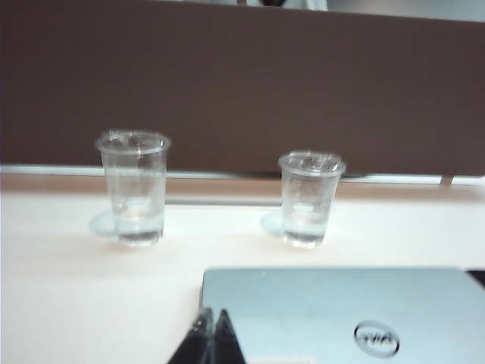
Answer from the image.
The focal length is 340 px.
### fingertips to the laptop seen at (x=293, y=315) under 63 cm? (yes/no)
yes

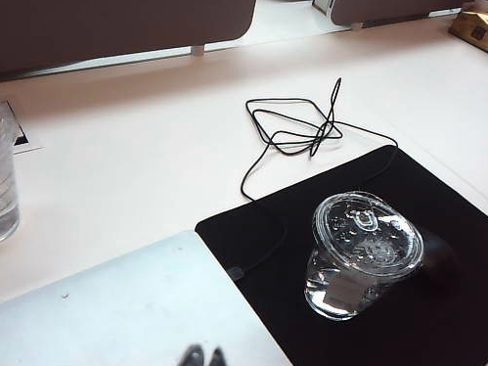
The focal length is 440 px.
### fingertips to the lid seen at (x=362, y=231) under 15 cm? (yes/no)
no

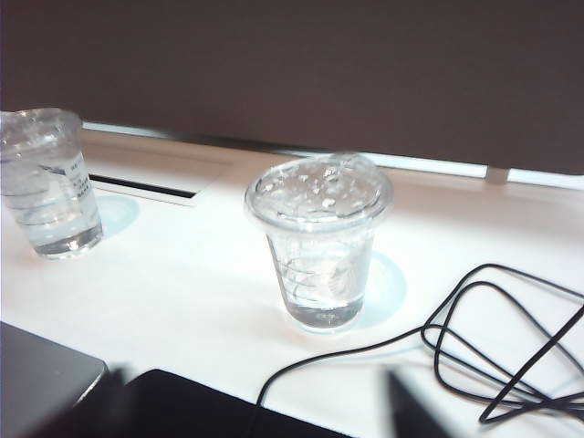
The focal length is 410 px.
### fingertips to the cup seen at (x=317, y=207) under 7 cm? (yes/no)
no

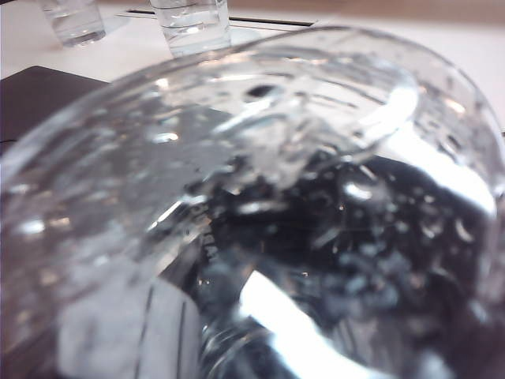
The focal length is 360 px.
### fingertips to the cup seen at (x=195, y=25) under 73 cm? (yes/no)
yes

